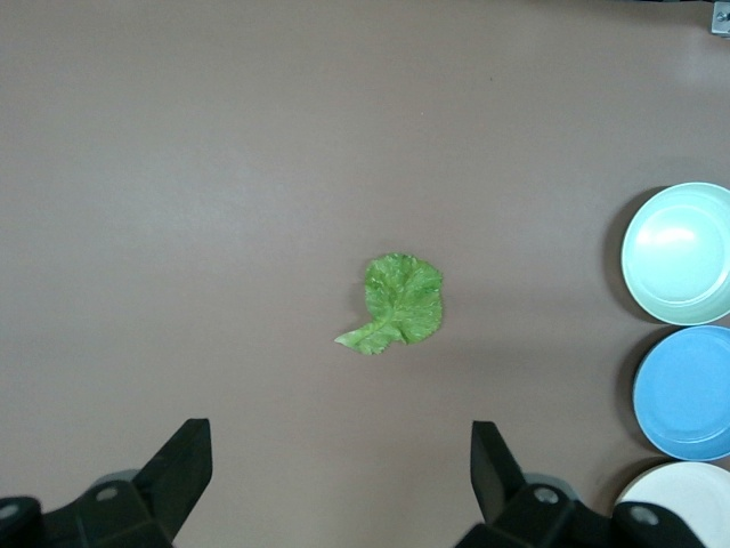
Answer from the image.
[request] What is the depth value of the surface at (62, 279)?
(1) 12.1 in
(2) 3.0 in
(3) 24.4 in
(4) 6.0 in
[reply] 3
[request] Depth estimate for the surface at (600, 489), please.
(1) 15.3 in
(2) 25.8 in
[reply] 2
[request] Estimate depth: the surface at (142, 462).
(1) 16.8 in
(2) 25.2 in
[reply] 2
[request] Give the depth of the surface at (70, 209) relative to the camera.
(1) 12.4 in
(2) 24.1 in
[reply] 2
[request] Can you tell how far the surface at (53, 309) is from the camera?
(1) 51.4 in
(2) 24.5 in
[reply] 2
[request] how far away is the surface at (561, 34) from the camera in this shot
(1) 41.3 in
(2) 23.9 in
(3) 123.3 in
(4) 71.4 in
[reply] 2
